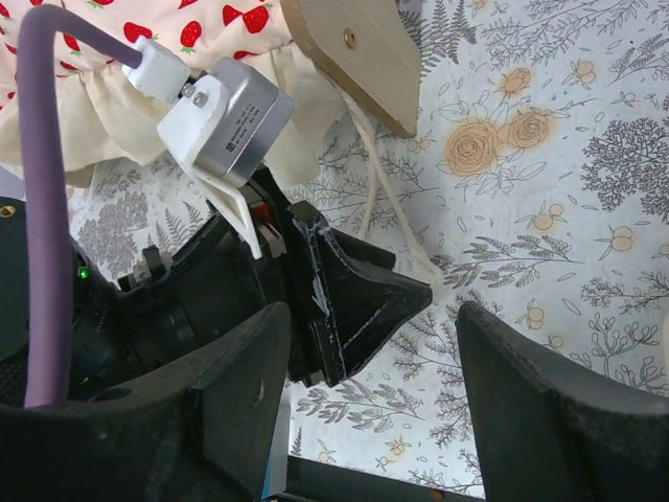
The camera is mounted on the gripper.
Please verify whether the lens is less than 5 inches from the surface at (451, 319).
Nope
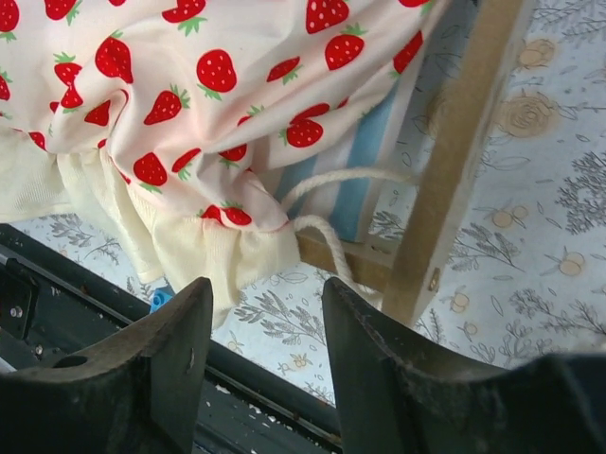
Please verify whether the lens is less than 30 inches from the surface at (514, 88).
Yep
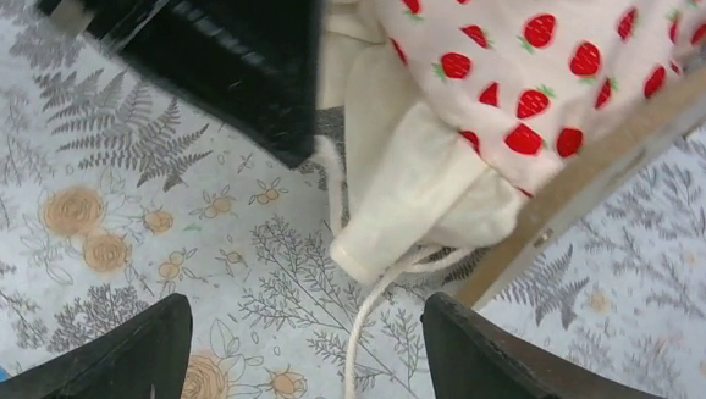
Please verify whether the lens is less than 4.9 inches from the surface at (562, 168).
Nope
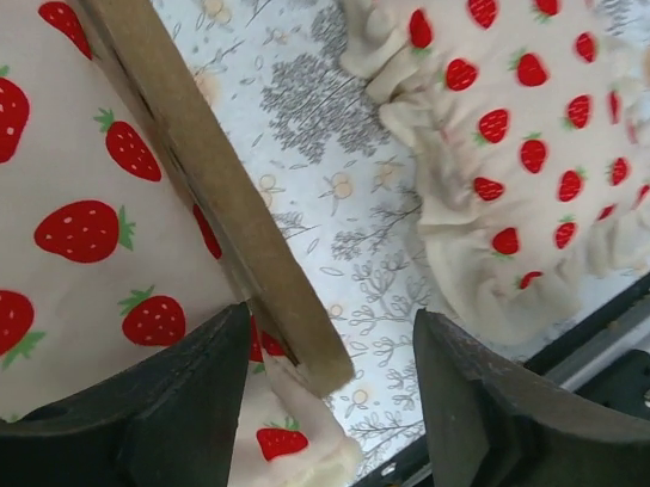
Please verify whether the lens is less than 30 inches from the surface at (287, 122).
Yep
